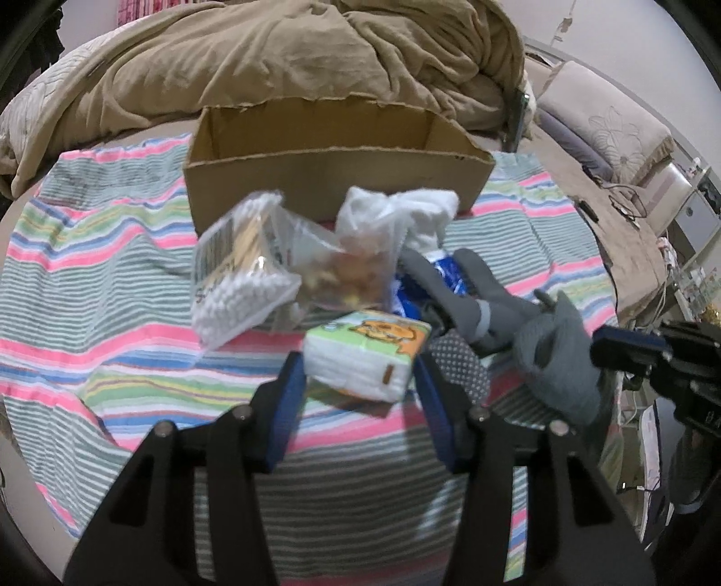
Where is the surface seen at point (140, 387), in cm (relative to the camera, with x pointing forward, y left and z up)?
(10.5, 11.4, -5.1)

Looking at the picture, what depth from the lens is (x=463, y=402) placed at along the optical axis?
8.3 cm

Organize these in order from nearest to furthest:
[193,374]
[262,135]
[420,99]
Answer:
[193,374]
[262,135]
[420,99]

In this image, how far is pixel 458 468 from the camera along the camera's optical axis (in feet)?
0.205

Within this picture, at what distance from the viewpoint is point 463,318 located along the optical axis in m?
0.142

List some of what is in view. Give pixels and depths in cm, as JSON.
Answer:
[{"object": "cotton swab bag", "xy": [239, 288], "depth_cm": 11.9}]

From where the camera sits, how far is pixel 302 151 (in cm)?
15.2

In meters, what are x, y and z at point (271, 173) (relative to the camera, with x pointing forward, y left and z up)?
(0.156, 0.055, 0.074)

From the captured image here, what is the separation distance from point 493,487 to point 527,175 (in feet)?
1.637

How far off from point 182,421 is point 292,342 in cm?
8.2

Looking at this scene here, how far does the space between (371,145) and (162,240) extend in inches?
9.31

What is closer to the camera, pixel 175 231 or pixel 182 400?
pixel 182 400

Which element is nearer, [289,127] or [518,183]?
[289,127]

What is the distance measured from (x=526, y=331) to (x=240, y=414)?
14.3 cm

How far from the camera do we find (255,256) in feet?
0.416

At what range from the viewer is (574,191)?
530 millimetres

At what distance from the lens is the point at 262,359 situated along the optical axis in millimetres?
152

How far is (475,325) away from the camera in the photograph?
0.468 ft
